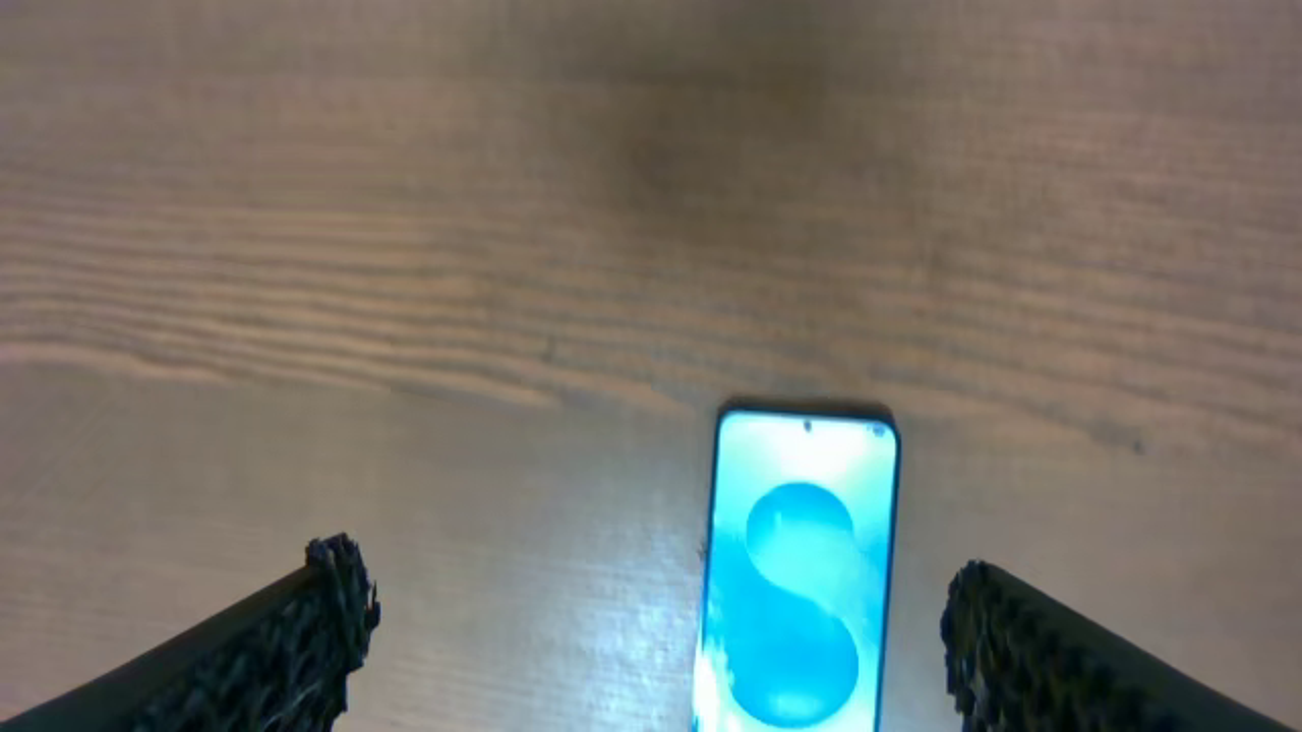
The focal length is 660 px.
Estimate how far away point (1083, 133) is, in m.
0.272
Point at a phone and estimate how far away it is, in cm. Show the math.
Location: (806, 456)
Opposite edges: (707, 561), (889, 576)
Apparent size = √((889 − 707)² + (576 − 561)²) = 183 px
True size ≈ 7.5 cm
Depth = focal length × true size ÷ apparent size = 660 × 7.5 ÷ 183 = 27.0 cm
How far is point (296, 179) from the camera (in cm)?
30.7
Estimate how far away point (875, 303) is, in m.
0.280
